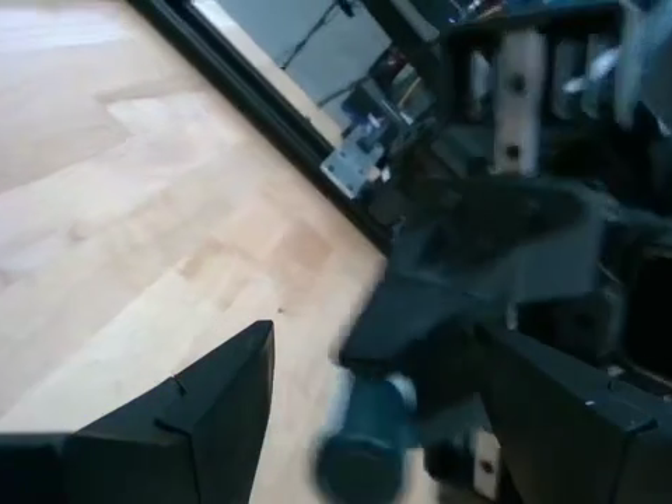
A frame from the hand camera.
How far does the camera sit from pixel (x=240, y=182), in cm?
41.4 centimeters
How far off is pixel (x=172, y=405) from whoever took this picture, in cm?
6.5 centimeters
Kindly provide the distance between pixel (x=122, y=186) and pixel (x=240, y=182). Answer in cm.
11.6 centimeters
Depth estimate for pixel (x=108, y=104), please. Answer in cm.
35.6 centimeters
